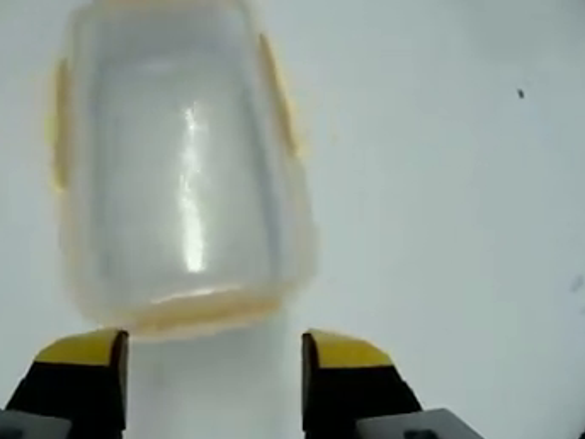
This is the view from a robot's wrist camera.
Need depth of pixel x=157, y=392 from the camera.
18 cm
Need depth of pixel x=374, y=364 from the camera.
9 cm
Need depth of pixel x=453, y=325 from the camera.
24 cm
Need depth of pixel x=245, y=320 from the camera.
20 cm
Need depth of pixel x=441, y=300 from the camera.
24 cm
